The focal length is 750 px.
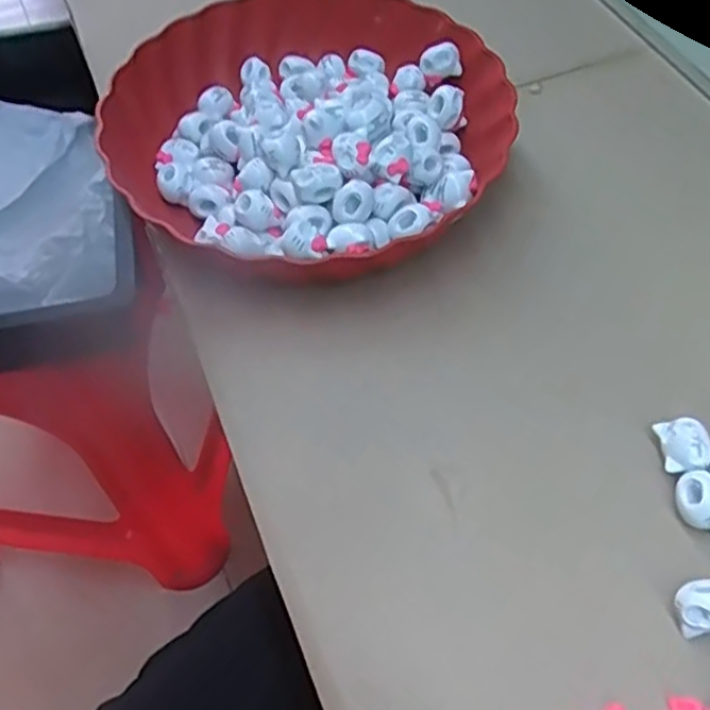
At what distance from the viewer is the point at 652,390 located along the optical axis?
0.388m

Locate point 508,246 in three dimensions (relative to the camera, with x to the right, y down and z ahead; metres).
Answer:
(0.092, -0.065, 0.448)

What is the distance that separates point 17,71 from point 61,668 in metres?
0.838

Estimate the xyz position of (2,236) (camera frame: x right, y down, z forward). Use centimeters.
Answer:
(-39.0, -13.1, 82.3)

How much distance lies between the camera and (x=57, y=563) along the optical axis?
1098mm

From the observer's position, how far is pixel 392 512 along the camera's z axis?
35.6 centimetres

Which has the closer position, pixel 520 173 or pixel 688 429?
pixel 688 429

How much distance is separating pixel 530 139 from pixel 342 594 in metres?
0.321

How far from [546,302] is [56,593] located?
0.938m

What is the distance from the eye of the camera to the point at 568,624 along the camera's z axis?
1.061 ft

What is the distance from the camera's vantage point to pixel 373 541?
34.8 cm

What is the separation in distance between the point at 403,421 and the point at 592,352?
0.113m

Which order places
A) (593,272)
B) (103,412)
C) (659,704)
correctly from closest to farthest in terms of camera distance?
1. (659,704)
2. (593,272)
3. (103,412)

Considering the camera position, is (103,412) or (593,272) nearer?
(593,272)

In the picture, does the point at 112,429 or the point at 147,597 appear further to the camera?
the point at 147,597

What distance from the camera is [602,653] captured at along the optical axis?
31.4 cm

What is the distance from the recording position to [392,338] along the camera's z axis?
0.402 meters

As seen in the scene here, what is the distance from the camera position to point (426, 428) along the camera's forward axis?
37.8 centimetres

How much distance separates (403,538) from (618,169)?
28.3 centimetres

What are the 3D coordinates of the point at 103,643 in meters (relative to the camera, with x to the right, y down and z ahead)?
(-0.367, 0.421, 1.086)

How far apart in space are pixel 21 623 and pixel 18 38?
81.2 centimetres

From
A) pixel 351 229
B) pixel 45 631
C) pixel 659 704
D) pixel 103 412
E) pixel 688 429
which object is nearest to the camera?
pixel 659 704

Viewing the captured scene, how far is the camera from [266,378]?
0.374 meters
